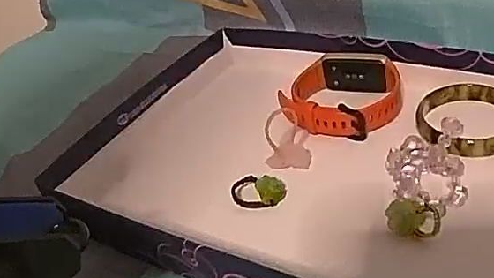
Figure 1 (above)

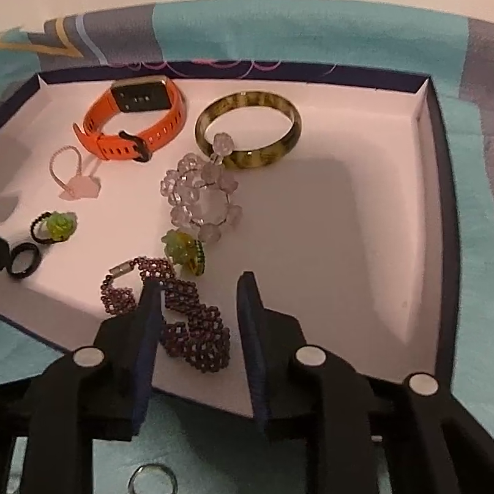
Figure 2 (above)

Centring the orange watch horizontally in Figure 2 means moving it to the right.
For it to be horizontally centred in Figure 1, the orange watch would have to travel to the left.
